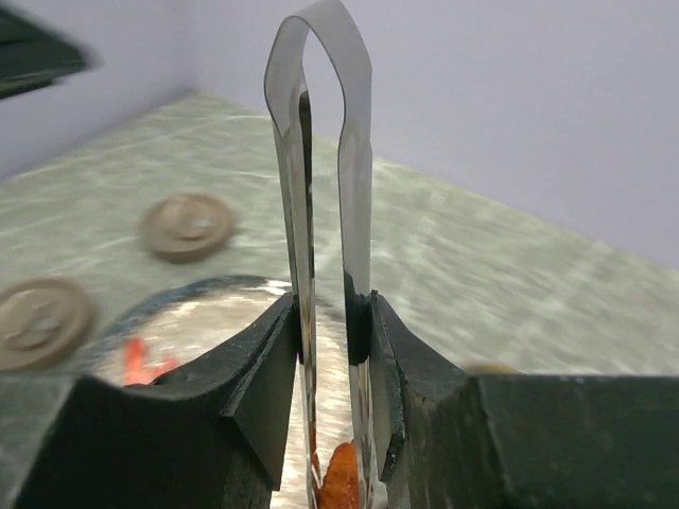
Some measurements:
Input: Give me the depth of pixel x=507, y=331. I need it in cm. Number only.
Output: 46.2
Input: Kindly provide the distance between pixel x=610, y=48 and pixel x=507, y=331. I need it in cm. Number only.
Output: 33.4
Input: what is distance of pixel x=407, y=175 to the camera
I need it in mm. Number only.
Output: 664
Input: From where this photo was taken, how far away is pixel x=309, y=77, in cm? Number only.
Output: 69.6
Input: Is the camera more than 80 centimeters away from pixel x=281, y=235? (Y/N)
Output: N.
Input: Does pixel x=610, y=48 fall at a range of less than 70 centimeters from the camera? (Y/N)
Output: Y.
